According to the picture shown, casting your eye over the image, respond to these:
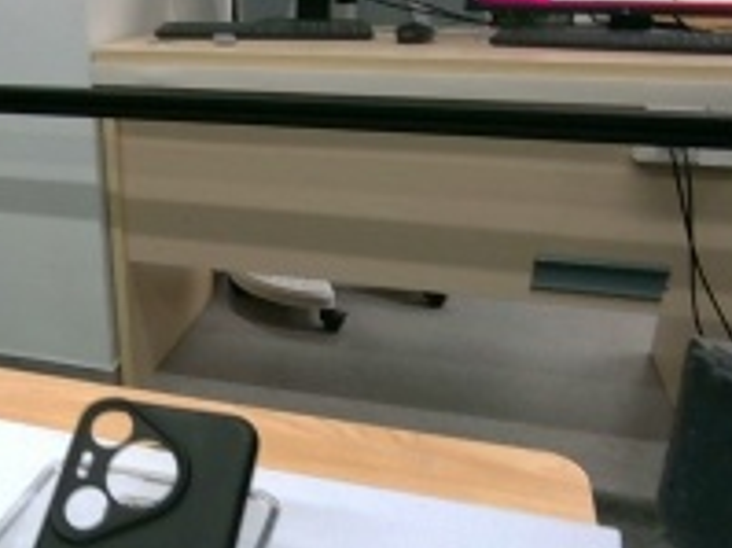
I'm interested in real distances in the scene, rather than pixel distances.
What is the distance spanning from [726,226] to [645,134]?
42.0cm

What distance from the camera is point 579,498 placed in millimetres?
487

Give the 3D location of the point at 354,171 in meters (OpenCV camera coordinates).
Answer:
(-0.026, -0.184, 1.469)

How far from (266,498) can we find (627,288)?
126.0 centimetres

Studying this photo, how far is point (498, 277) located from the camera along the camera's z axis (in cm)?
150.7

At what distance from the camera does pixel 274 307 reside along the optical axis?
223.2 centimetres

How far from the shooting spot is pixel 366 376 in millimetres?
1900

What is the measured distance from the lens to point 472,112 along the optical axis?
108.3 cm

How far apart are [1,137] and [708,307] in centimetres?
132.3

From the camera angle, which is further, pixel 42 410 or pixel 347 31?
pixel 347 31

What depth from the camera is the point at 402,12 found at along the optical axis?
1.984 metres

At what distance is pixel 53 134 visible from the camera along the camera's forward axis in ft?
4.900

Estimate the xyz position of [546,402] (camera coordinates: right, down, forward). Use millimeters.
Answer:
(385, 286, 1848)

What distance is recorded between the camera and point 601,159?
1.399 m

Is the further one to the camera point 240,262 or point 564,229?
point 240,262

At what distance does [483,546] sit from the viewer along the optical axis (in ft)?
1.332

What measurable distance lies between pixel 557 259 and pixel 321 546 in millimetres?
1147

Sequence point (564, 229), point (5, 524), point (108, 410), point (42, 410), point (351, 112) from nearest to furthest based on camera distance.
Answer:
point (5, 524) < point (108, 410) < point (42, 410) < point (351, 112) < point (564, 229)

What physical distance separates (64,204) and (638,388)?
52.64 inches

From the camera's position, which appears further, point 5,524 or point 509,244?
point 509,244

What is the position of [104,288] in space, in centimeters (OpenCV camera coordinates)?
(-54.3, 3.0, 160.2)

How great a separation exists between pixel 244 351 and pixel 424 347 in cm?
45.2

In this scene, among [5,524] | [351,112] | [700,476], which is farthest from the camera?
[351,112]
